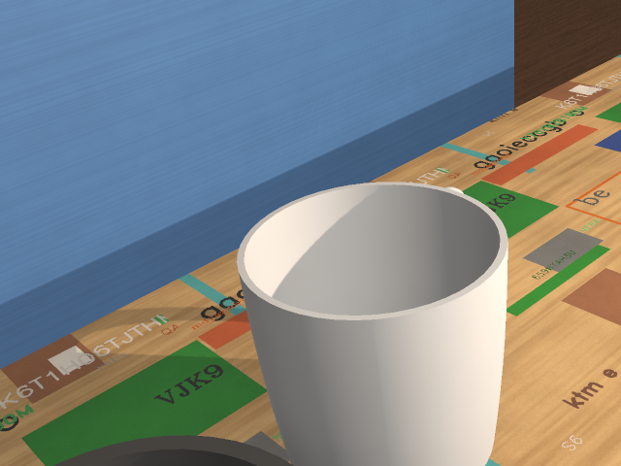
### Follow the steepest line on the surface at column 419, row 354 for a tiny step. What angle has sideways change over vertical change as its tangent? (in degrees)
2°

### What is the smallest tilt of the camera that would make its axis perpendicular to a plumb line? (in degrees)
29°

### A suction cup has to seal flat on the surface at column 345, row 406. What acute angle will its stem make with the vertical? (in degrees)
87°

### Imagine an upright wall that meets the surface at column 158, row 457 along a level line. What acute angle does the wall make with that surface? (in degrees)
2°

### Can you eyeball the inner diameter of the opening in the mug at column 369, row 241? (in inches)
3.4 inches

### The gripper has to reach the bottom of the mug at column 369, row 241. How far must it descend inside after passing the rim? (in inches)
3.2 inches

